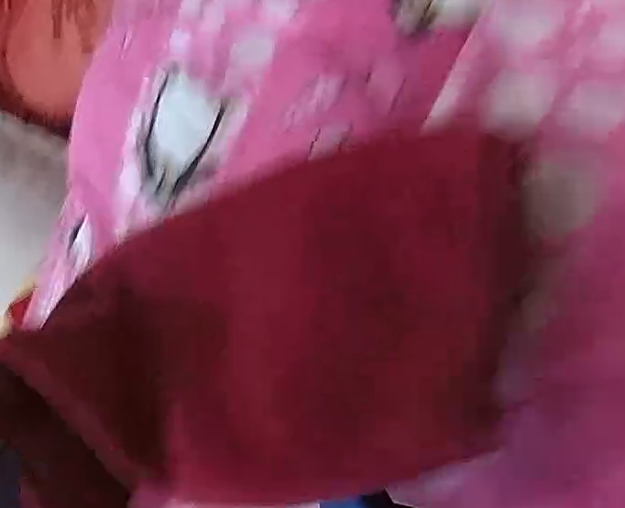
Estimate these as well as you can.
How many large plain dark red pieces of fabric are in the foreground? There is one large plain dark red piece of fabric.
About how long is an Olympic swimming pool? An Olympic swimming pool is 50 metres long.
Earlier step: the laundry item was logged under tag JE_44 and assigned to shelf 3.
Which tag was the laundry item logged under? Tag JE_44
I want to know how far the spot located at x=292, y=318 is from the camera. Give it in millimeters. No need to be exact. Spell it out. one hundred twenty-nine millimetres
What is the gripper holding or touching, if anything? The gripper's fingers can't be made out in the photo, so it isn't clear whether it is holding or touching anything.
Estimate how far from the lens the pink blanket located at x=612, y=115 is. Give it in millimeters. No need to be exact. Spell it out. one hundred fourteen millimetres
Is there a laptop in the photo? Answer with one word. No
